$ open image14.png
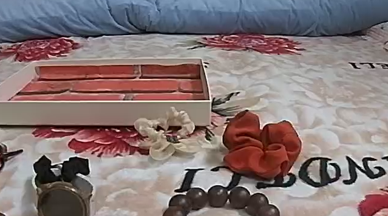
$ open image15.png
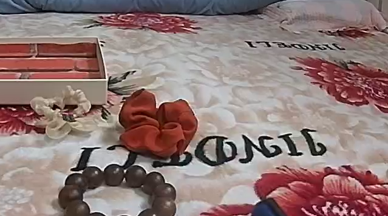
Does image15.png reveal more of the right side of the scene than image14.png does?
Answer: yes
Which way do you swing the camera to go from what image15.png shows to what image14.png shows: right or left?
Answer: left
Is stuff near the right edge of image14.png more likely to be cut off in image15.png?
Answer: no
